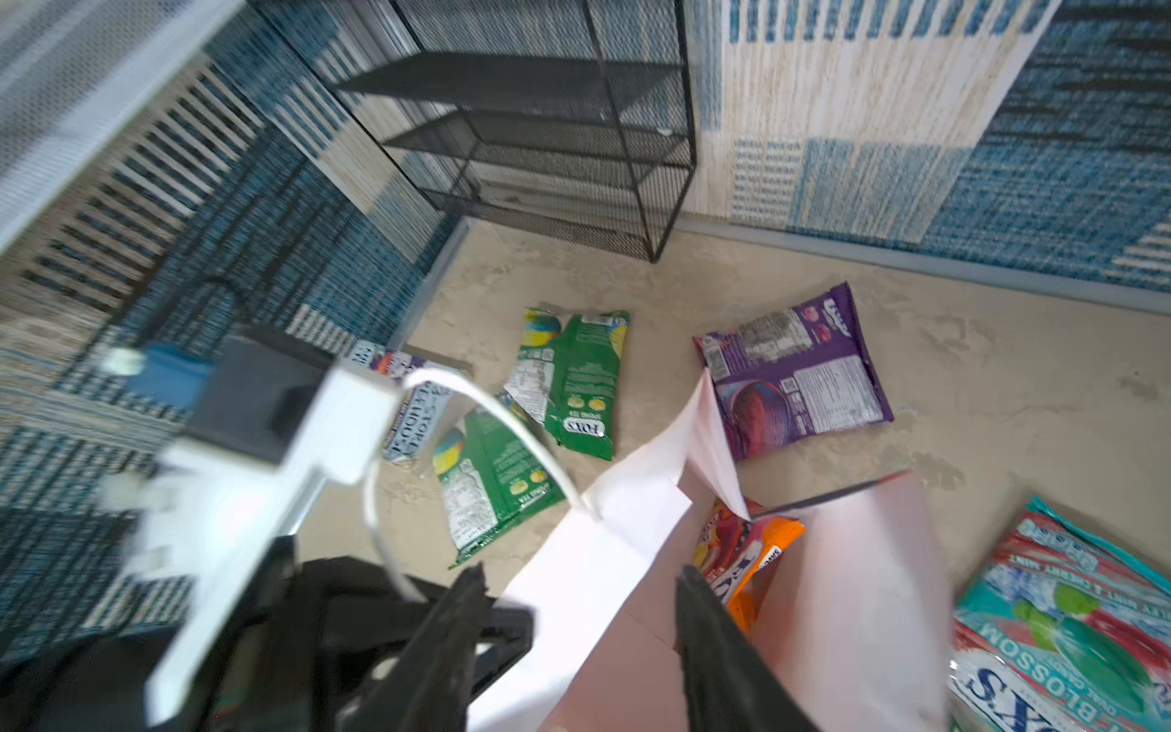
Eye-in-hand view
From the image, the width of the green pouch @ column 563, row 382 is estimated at 0.118 metres.
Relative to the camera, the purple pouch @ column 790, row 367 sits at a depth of 0.395 metres.
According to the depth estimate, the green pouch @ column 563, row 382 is 0.458 metres from the camera.
